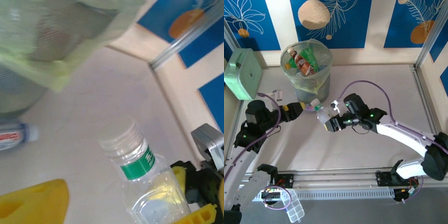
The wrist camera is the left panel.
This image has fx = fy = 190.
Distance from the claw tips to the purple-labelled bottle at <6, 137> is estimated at 0.27 metres.
